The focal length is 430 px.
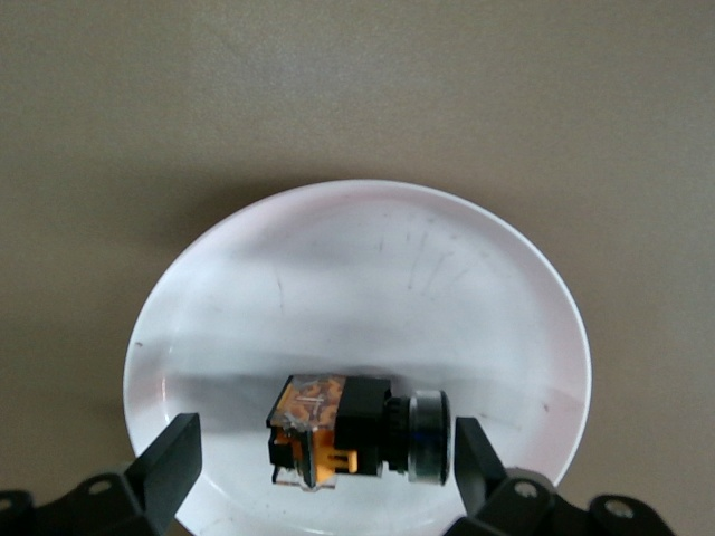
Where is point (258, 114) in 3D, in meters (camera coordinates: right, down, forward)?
(-0.037, -0.057, 0.158)

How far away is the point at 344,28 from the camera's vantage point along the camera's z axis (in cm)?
15.1

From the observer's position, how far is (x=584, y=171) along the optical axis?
0.168m

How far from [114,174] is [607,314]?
20.8 cm

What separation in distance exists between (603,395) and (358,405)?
0.385ft

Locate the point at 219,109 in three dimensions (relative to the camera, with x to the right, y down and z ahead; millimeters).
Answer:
(-51, -58, 156)

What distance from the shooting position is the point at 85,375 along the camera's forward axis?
0.183 m

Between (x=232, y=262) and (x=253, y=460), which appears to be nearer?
(x=232, y=262)

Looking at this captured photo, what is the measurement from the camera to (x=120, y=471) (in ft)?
0.595

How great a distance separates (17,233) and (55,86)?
58 mm

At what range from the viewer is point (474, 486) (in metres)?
0.124

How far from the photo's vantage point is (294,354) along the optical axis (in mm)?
182

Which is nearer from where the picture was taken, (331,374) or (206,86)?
(206,86)

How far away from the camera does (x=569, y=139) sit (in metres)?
0.165

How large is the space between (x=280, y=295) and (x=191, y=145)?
6.6cm

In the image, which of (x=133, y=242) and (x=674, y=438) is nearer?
(x=133, y=242)

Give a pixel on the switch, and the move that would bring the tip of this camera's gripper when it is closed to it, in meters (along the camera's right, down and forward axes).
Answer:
[352, 442], offset (0.008, 0.002, -0.009)

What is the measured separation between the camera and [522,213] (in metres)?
0.172
